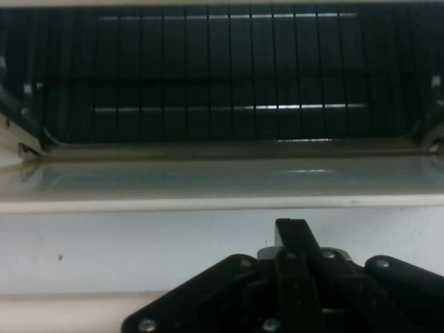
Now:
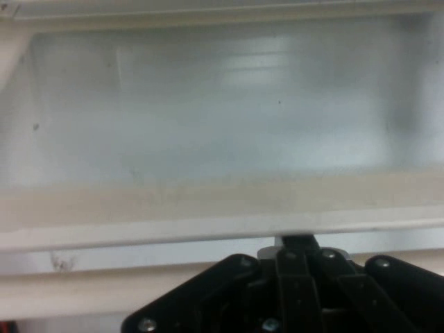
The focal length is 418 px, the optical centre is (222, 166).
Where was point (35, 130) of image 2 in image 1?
[58, 261]
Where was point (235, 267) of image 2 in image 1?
on the gripper
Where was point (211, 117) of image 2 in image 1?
[207, 253]
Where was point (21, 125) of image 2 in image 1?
[46, 257]
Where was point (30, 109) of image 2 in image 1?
[54, 241]
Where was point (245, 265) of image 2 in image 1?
on the gripper
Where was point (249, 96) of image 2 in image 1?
[240, 234]
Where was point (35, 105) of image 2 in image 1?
[58, 237]
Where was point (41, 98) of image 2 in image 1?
[64, 232]
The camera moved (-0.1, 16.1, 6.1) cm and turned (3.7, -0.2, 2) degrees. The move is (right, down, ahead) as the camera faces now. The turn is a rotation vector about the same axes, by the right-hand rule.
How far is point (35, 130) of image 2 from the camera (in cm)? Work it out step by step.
Match in image 1: (58, 261)
Lens distortion: small
Without the rotation = (58, 261) rotated by (-3.7, 0.2, -2) degrees = (61, 295)
Disparity in y = 295 − 130 = 165 px
Pixels from centre = 295 − 166 = 129 px
Depth = (focal length × move down − pixels from centre × move ahead) ÷ disparity = (418 × 16.1 − 129 × 6.1) ÷ 165 = (6729.8 − 786.9) ÷ 165 = 5942.9 ÷ 165 = 36.0 cm
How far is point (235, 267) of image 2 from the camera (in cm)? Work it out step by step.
Match in image 1: it moves with the camera, so can't triangulate
Depth by eye ≈ 13.0 cm
